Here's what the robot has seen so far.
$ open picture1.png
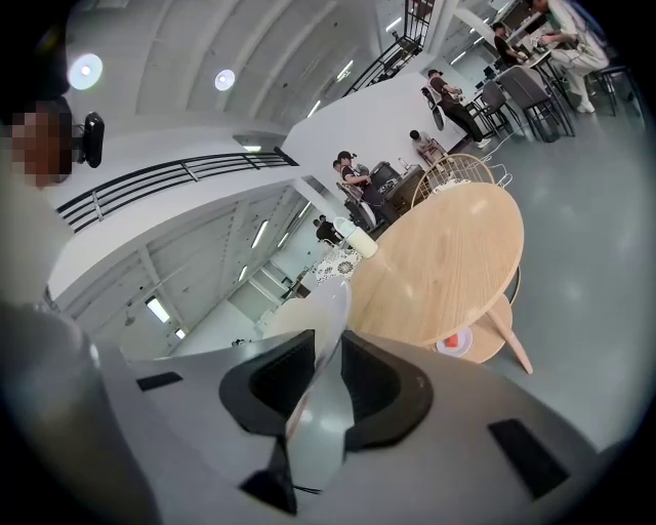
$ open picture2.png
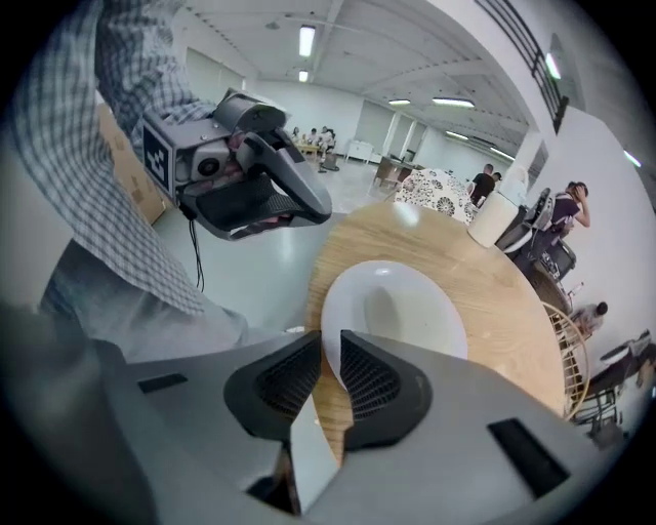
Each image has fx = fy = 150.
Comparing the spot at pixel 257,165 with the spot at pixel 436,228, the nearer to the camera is the spot at pixel 257,165.
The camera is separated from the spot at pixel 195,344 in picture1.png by 379 cm.
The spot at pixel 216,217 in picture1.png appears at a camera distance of 245 cm.
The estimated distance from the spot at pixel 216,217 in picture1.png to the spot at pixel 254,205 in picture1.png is 101 cm.
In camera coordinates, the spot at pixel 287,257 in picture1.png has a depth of 584 cm.
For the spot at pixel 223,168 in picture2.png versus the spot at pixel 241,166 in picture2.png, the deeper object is the spot at pixel 241,166 in picture2.png.
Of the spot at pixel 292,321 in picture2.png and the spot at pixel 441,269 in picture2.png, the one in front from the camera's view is the spot at pixel 441,269 in picture2.png.
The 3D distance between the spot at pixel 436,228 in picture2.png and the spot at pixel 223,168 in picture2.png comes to 37 cm.
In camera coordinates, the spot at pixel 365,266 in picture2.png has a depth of 16 cm.
